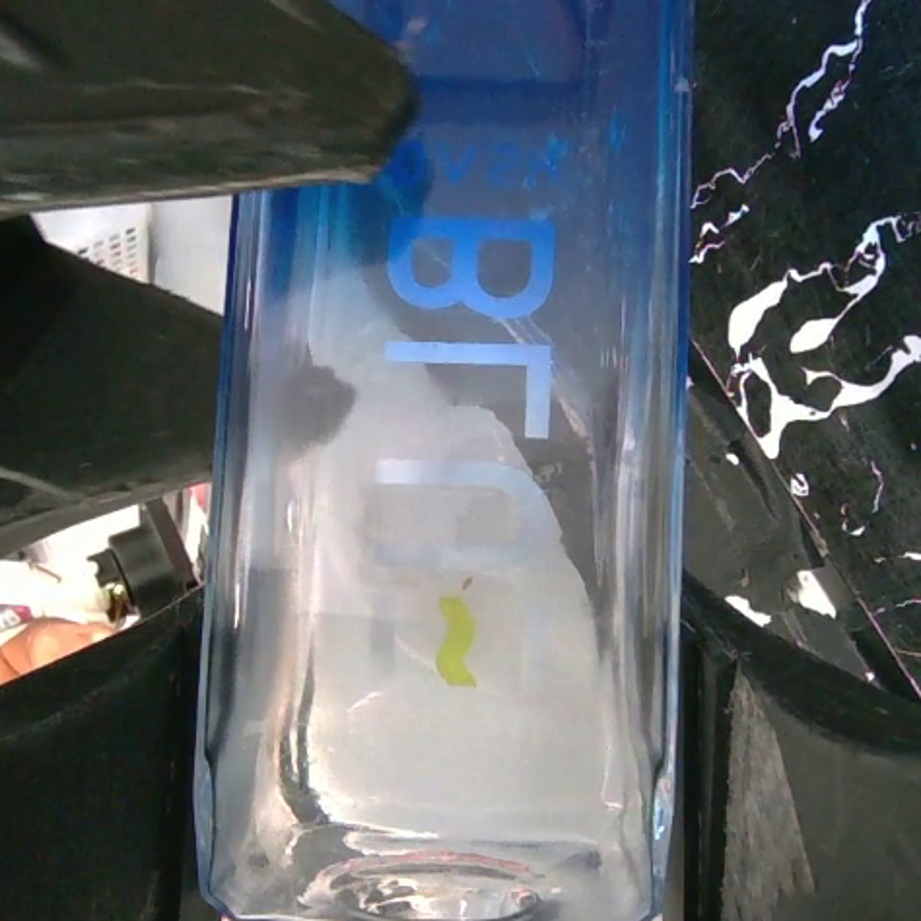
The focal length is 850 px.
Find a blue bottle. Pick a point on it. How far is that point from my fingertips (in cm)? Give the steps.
Where the fingertips would meet: at (458, 575), depth: about 14.9 cm
Blue bottle: at (442, 642), depth: about 9.9 cm
Ahead = object depth - fingertip depth = 9.9 - 14.9 = -5.0 cm
Right of the fingertips: about 0.1 cm
Down from the fingertips: about 0.2 cm
Distance = sqrt(ahead^2 + right^2 + down^2) = sqrt((-5.0)^2 + 0.1^2 + 0.2^2) = 5.0 cm
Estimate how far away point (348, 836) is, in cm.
9.7
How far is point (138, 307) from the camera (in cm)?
17.7
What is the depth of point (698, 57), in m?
0.211
